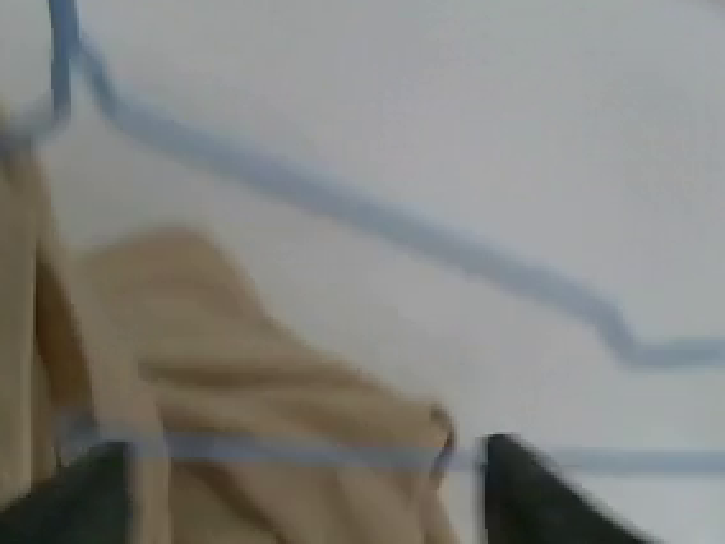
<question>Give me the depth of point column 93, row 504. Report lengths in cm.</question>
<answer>~12.1 cm.</answer>
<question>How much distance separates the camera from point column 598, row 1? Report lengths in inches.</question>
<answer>~23.7 in.</answer>
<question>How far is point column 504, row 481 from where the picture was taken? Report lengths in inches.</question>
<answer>~5.1 in.</answer>
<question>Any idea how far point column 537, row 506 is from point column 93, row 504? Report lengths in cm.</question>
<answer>~5.3 cm.</answer>
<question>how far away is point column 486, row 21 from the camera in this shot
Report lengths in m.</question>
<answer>~0.589 m.</answer>
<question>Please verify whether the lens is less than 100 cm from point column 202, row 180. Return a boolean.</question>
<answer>True</answer>
